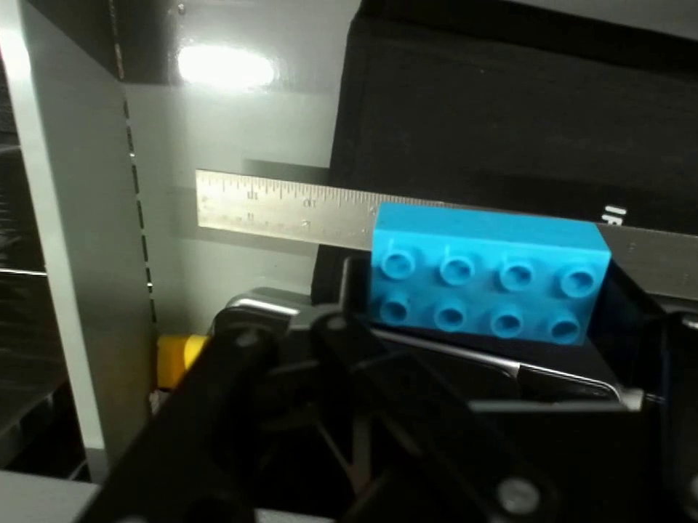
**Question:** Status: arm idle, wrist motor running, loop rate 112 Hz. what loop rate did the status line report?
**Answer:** The reported loop rate is 112 Hz.

**Question:** Which is the more distant of the blue block @ (488, 274) and the surface at (228, 335)?
**Answer:** the blue block @ (488, 274)

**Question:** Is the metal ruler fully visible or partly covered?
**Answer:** Partly covered

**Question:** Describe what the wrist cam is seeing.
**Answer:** A bright toy brick with round studs sits in front of a metal ruler and some dark items in what looks like a grey metal drawer or tray, with blurry black gripper parts in the foreground.

